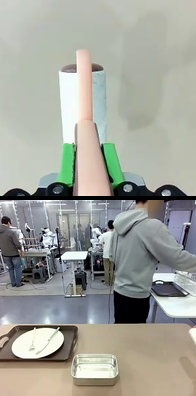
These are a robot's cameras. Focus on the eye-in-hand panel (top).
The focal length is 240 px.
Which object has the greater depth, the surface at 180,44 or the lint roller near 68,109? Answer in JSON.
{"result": "surface at 180,44"}

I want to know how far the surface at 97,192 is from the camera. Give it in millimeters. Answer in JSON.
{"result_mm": 105}

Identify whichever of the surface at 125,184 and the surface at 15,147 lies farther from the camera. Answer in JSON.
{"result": "surface at 15,147"}

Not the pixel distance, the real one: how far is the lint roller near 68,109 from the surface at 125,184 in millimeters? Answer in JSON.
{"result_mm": 108}

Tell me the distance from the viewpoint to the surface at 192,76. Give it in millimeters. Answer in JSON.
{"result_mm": 290}

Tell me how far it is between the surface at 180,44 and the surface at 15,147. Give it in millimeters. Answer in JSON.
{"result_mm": 322}

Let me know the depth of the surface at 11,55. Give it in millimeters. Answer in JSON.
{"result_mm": 403}

